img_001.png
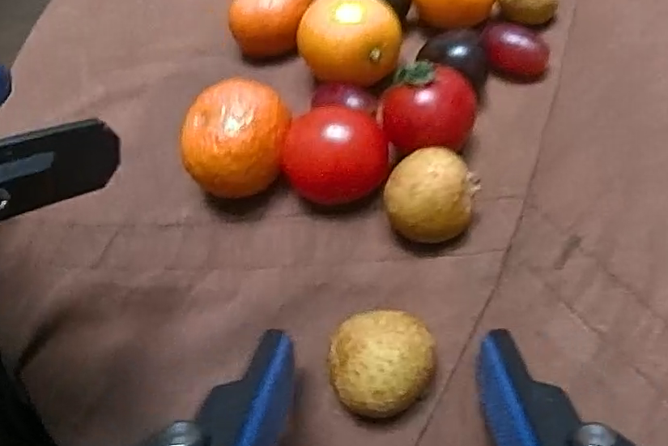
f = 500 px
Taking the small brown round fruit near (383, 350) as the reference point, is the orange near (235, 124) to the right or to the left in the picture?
left
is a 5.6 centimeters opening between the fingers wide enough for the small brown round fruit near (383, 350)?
yes
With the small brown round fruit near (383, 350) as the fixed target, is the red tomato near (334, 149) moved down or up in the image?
down
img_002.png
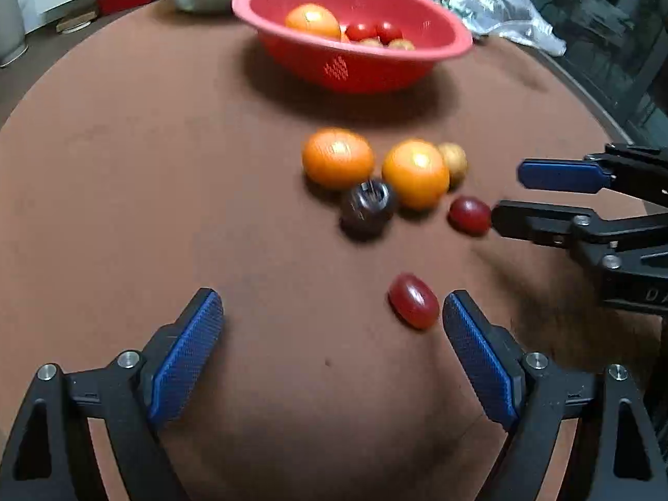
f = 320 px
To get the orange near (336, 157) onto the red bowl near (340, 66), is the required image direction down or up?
up
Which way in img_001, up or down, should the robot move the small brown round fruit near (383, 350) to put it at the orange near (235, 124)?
up
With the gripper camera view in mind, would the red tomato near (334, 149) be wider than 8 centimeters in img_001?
no
